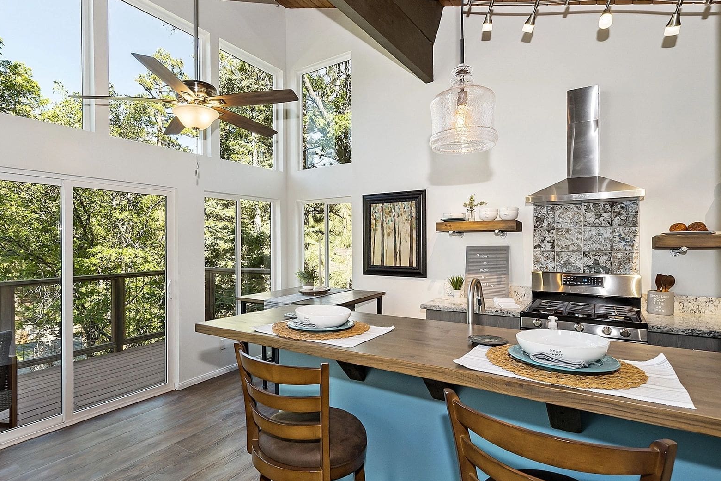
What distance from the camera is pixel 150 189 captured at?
12.6ft

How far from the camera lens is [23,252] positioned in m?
2.97

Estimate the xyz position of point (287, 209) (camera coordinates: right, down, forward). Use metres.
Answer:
(-1.04, -0.44, 5.65)

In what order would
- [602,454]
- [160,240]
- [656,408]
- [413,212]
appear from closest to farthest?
1. [602,454]
2. [656,408]
3. [160,240]
4. [413,212]

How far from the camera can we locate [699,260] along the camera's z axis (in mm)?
3517

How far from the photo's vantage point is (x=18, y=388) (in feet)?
9.71

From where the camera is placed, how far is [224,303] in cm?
469

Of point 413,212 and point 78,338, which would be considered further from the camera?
point 413,212

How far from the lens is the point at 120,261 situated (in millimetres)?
3630

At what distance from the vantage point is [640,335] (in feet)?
9.96

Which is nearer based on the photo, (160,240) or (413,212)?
(160,240)

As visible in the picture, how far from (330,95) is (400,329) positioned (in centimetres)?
426

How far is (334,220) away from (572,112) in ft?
9.54

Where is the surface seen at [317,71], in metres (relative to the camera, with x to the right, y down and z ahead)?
(-0.60, -2.31, 5.53)

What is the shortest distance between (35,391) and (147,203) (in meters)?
1.78

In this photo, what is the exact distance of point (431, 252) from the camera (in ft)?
15.2

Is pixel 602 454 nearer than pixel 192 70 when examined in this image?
Yes

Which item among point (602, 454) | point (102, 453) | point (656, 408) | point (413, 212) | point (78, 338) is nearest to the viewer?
point (602, 454)

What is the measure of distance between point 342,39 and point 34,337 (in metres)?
4.59

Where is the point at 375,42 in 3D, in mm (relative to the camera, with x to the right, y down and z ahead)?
(165, -2379, 4897)

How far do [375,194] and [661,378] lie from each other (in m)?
3.90

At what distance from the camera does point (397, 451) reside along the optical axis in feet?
5.95

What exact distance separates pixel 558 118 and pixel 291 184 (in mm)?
3293
